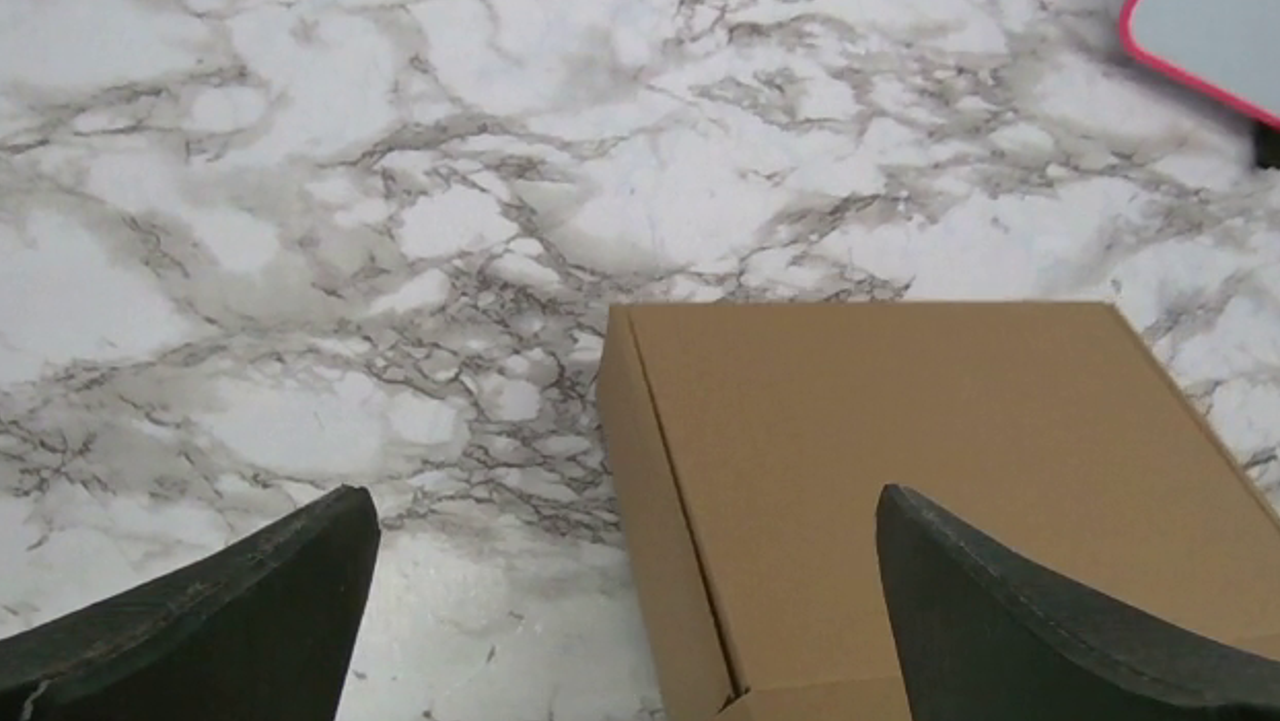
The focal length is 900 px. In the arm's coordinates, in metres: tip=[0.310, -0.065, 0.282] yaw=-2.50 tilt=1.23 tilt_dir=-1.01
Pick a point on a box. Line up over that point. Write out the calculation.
Box: pixel (1007, 406)
Spot straight below the gripper: (521, 638)
Gap right in the picture ≈ 0.196 m
Gap up in the picture ≈ 0.090 m
Picture right, in the arm's axes = (cos(yaw), sin(yaw)) = (cos(-2.50), sin(-2.50)) = (-0.801, -0.598)
Picture up, in the arm's axes = (-sin(yaw), cos(yaw)) = (0.598, -0.801)
Move = gap right × picture right + gap up × picture up = 0.196 × (-0.801, -0.598) + 0.090 × (0.598, -0.801) = (-0.103, -0.189) m
New position = tip + move = (0.310, -0.065) + (-0.103, -0.189) = (0.207, -0.254) m
Length of the move = √((-0.103)² + (-0.189)²) = 0.215 m
Lined up before the move (within 0.02 m)? 0.215 ≥ 0.02, so no
